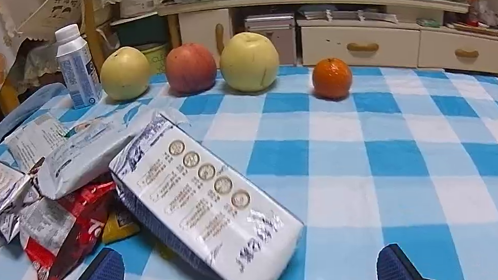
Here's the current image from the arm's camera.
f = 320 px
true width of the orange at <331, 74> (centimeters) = 5
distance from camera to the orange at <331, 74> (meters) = 0.36
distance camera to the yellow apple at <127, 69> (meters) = 0.42
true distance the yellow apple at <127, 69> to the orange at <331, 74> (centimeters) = 29
